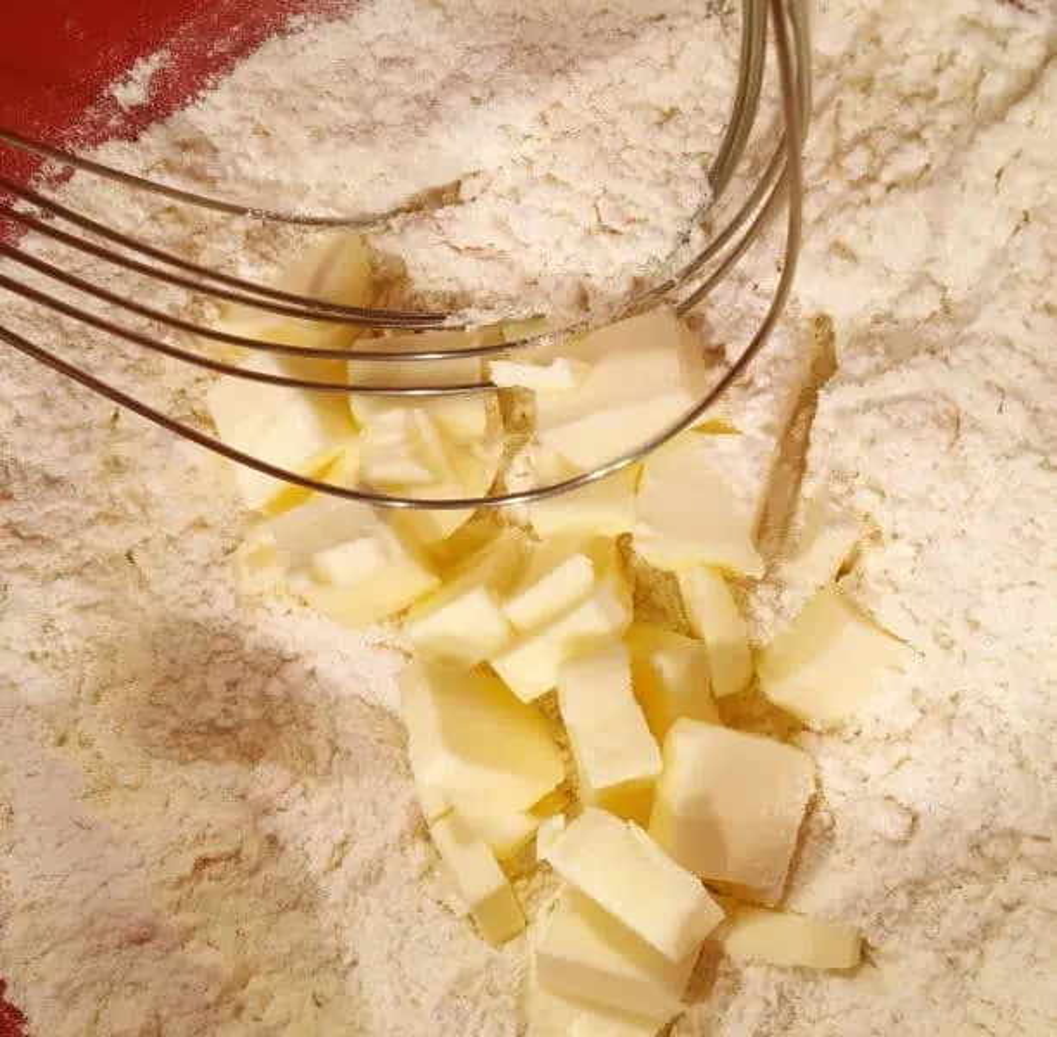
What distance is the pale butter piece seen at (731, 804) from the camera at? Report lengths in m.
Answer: 0.18 m
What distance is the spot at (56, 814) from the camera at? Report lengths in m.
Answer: 0.19 m
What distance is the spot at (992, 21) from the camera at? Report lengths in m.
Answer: 0.18 m
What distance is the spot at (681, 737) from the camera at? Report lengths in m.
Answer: 0.18 m
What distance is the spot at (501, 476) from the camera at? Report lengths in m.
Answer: 0.20 m
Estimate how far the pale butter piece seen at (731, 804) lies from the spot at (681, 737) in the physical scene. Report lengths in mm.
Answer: 9 mm
